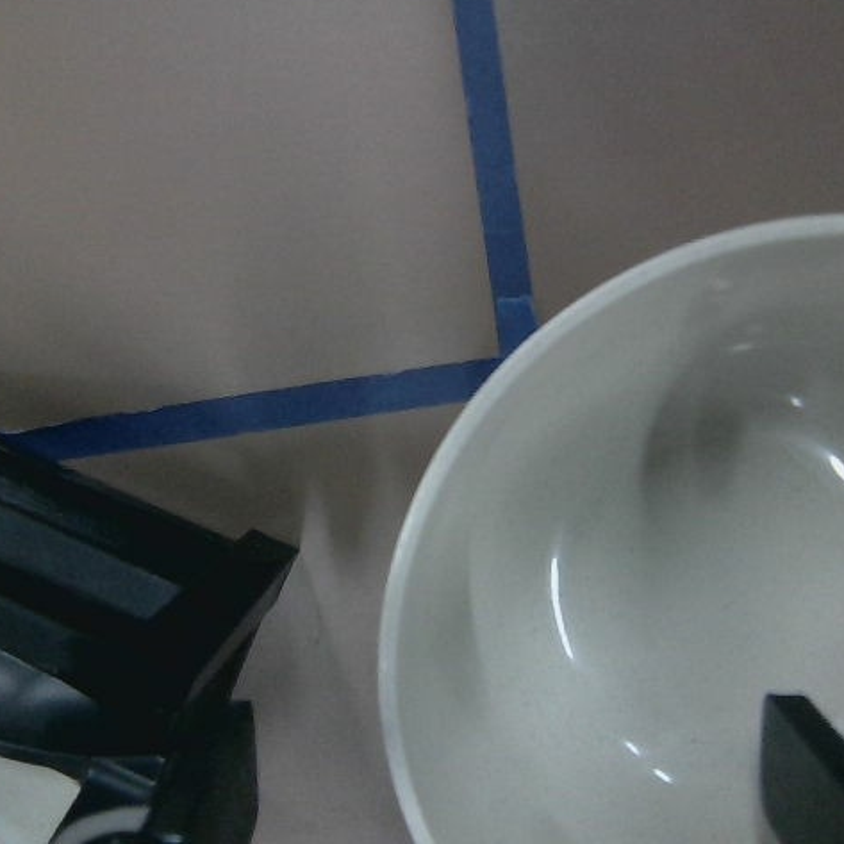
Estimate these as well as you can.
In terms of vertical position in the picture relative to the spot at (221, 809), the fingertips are further up.
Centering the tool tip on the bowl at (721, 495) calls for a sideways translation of 2.2 inches to the right.
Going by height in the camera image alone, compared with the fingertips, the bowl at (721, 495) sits higher.
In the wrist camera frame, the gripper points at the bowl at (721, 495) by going up.
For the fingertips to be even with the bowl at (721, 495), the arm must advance 1.9 inches.
